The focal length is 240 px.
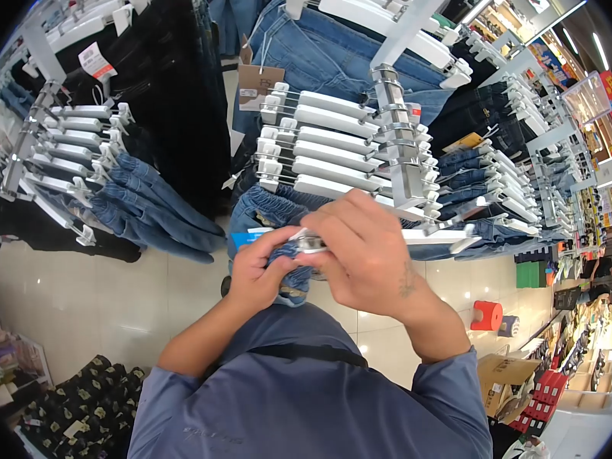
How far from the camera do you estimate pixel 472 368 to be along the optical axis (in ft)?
0.741

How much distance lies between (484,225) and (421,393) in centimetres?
41.1

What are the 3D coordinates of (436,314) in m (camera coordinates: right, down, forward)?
(0.140, 0.091, 0.211)

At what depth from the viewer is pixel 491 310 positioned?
5.117 ft

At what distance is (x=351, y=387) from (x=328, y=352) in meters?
0.092

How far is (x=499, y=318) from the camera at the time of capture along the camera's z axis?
5.053 feet

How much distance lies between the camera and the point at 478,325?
66.81 inches

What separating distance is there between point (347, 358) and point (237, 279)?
0.765ft

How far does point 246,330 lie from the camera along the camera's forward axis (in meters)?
0.386

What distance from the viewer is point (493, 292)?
2026 millimetres

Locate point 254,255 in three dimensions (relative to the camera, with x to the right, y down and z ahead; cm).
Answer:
(-5.7, 2.9, 25.7)

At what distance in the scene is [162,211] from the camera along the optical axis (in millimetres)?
464

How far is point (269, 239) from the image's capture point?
254 millimetres

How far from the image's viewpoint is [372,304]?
0.179 meters

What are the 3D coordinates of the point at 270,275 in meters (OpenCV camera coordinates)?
(-0.041, 0.052, 0.262)

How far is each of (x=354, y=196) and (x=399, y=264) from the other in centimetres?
6.8

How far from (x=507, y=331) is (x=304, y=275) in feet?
9.502
